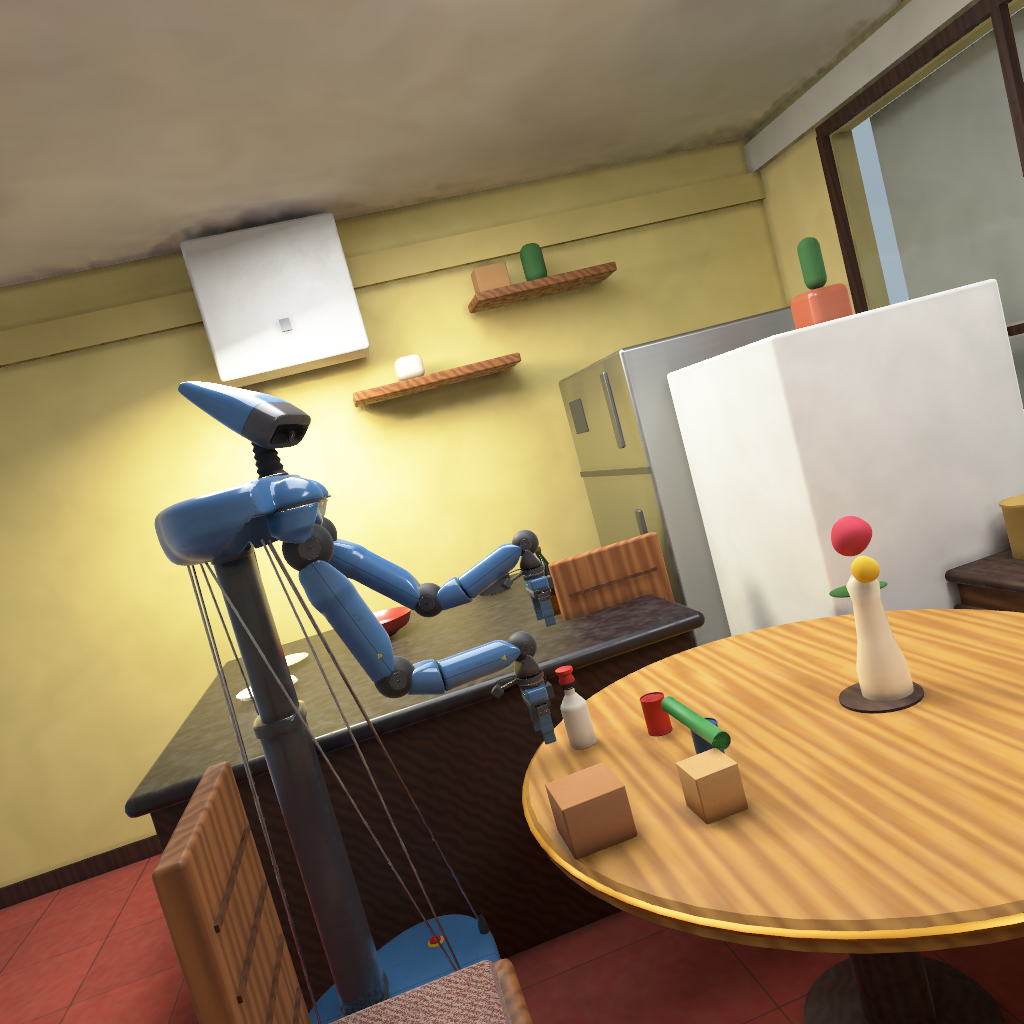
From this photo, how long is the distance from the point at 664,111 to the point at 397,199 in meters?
1.438

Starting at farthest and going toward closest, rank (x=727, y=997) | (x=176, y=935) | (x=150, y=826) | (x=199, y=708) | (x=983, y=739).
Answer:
(x=150, y=826), (x=199, y=708), (x=727, y=997), (x=983, y=739), (x=176, y=935)

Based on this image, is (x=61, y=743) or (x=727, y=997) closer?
(x=727, y=997)

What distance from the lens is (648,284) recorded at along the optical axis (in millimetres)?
4463

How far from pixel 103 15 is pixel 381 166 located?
5.218 feet

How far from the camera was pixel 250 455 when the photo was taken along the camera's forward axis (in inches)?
158.53

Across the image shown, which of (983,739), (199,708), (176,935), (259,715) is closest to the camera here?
(176,935)

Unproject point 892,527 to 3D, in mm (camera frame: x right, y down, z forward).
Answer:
(1220, 50, 2426)

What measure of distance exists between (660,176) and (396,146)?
5.897 feet

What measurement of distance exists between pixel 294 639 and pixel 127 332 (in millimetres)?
1800

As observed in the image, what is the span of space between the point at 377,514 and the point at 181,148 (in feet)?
6.475

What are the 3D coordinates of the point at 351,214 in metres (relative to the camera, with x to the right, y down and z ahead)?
(-0.862, -1.597, 4.061)

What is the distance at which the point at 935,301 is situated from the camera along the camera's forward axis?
7.985 feet

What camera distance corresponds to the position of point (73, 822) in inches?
153.54

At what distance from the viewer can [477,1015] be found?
1479 millimetres

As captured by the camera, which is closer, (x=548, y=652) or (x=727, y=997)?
(x=727, y=997)

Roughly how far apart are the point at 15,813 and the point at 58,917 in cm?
60.7

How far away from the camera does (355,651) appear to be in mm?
1720

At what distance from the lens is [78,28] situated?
2084 millimetres

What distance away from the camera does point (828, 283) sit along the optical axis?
4245mm

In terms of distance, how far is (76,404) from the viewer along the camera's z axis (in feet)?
12.611

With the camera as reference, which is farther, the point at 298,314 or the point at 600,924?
the point at 298,314

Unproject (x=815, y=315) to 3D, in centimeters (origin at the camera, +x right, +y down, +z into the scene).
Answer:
(112.5, -72.8, 280.3)
